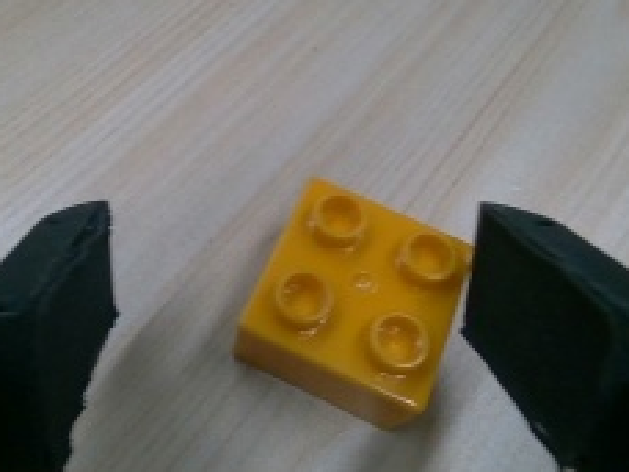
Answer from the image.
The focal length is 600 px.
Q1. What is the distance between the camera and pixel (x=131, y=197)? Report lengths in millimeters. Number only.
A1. 125

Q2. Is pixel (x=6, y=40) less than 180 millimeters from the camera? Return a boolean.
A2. true

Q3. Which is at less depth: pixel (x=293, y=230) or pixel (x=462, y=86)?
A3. pixel (x=293, y=230)

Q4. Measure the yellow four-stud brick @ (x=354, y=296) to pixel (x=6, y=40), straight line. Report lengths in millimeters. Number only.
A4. 106

